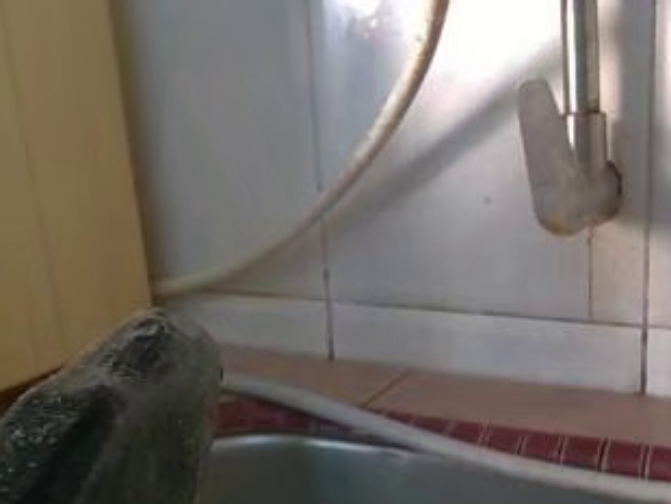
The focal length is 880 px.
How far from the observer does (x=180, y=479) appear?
0.281ft

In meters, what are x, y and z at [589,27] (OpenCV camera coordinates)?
(0.116, -0.103, 0.393)

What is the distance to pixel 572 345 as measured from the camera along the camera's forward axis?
45.4 centimetres

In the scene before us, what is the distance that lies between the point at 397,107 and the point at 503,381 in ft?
0.523

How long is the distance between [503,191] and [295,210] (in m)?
0.131

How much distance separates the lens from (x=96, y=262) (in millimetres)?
519

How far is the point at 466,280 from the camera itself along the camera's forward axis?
48.0 centimetres

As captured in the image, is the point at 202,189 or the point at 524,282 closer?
the point at 524,282

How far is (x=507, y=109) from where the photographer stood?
0.449 meters

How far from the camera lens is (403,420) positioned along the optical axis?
1.414 feet

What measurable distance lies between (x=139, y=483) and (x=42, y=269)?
0.427 meters

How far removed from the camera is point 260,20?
516 millimetres

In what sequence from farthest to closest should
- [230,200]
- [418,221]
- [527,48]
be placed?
[230,200] → [418,221] → [527,48]

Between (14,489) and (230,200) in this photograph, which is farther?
(230,200)

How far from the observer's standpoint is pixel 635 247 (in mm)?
428

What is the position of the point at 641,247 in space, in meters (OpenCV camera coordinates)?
(0.154, -0.003, 0.427)

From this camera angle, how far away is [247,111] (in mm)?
531

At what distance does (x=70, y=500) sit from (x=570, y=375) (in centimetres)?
42.1

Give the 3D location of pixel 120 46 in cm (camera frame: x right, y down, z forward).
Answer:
(-13.0, -12.6, 56.5)

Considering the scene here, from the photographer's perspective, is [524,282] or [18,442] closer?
[18,442]

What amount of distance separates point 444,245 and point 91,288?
20.1cm

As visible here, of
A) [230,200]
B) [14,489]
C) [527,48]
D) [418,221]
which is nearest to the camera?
[14,489]

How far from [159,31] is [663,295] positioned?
335 millimetres
